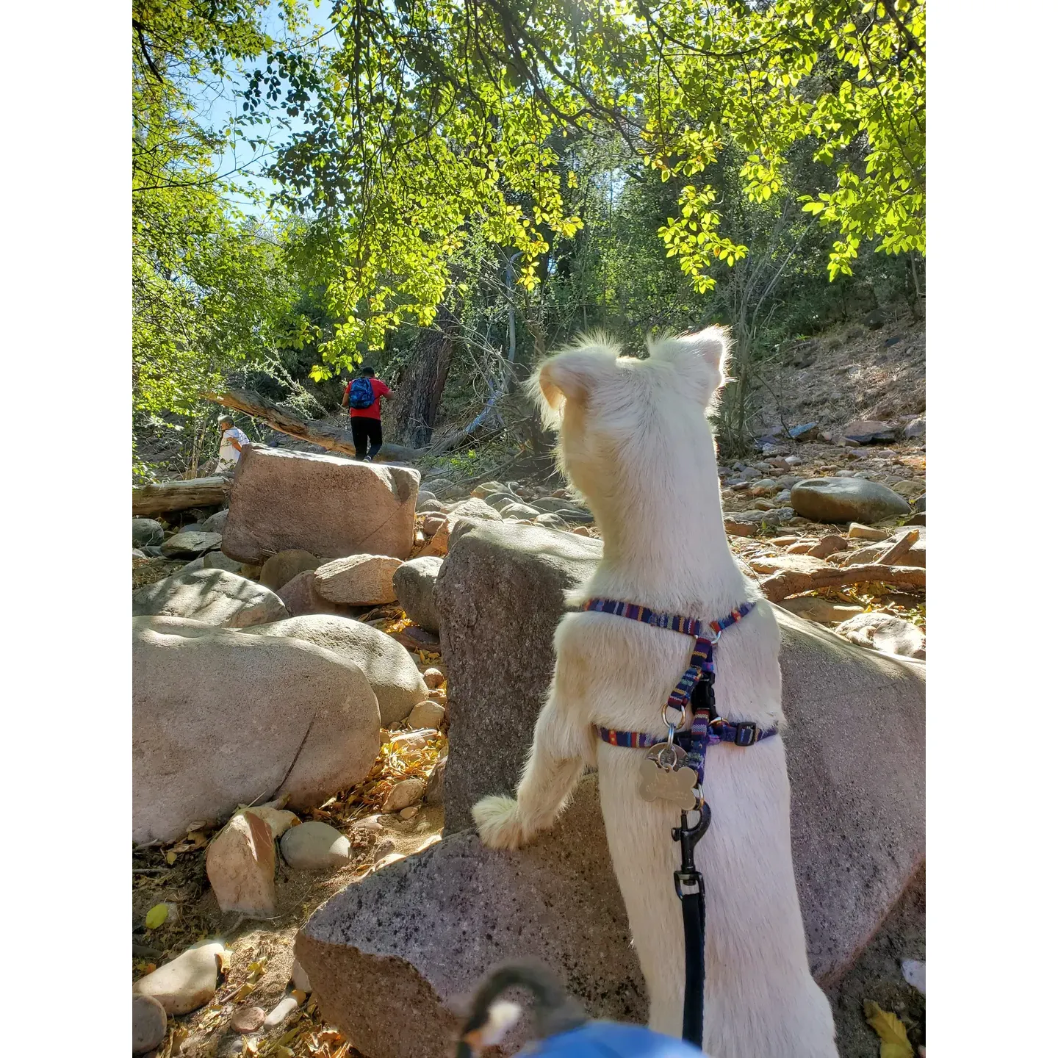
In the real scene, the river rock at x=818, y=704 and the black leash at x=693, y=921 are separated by 49.4 cm, point to point.
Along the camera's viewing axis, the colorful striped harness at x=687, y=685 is 71.6 cm out.
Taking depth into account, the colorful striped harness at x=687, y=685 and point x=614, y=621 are 9.3 cm apart.
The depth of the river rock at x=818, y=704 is 108.2 cm.
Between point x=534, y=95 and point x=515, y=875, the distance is 125.8 cm.
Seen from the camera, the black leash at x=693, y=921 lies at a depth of 67.9 cm.
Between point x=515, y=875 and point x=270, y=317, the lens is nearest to point x=515, y=875.
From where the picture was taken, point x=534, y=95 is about 133.0 cm away.
